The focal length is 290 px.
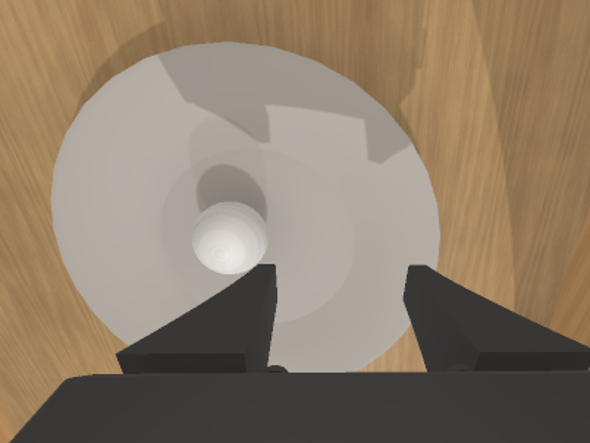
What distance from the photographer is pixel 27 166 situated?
187 mm

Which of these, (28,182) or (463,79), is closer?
(463,79)

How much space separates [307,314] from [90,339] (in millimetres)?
167

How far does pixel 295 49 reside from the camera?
0.15 metres

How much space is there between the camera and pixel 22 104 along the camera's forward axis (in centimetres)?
17.5

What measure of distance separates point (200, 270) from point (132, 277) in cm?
4.0

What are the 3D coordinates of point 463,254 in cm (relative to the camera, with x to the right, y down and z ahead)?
(11.2, 2.2, 18.1)

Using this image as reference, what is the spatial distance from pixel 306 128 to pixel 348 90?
0.03m

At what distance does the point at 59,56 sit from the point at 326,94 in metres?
0.14

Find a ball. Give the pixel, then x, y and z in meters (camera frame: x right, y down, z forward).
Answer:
(229, 238), at (-0.030, 0.009, 0.145)

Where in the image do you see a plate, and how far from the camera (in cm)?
(264, 157), 16.7 cm

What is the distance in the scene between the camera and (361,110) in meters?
0.14

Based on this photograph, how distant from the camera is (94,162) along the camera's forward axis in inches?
6.37

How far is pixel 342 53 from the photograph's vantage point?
0.489ft

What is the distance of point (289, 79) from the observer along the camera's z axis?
0.14m

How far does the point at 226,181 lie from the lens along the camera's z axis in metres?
0.17

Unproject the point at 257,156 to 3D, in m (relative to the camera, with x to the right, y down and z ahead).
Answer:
(-0.019, -0.036, 0.168)
